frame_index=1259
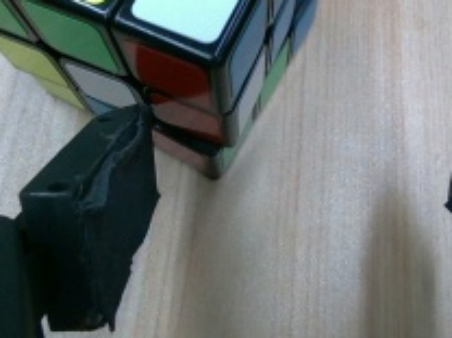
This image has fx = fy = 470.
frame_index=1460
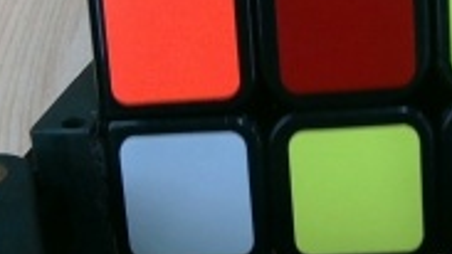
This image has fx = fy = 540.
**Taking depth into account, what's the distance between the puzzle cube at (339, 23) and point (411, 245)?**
Approximately 31mm

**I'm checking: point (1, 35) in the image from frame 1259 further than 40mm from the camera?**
Yes

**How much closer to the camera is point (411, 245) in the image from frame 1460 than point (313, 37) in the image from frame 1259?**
62mm

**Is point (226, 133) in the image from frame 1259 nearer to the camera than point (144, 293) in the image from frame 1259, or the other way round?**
Point (226, 133) in the image from frame 1259

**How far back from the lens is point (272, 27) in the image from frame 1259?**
Approximately 83mm

